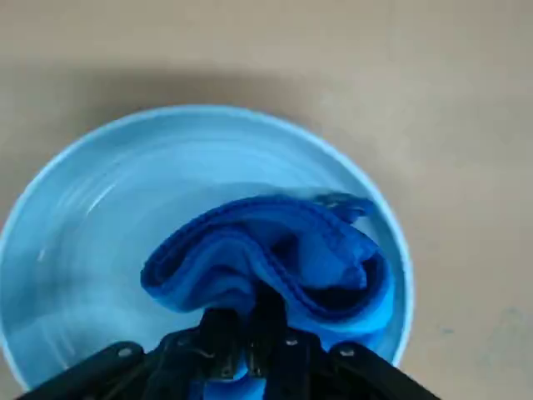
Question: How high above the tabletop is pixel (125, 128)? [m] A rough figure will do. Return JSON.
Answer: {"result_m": 0.02}

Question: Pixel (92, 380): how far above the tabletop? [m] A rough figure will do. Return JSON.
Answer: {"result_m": 0.09}

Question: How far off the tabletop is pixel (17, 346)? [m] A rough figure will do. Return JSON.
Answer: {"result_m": 0.02}

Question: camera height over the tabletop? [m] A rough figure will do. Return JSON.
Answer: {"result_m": 0.16}

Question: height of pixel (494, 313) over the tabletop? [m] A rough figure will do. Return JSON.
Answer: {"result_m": 0.00}

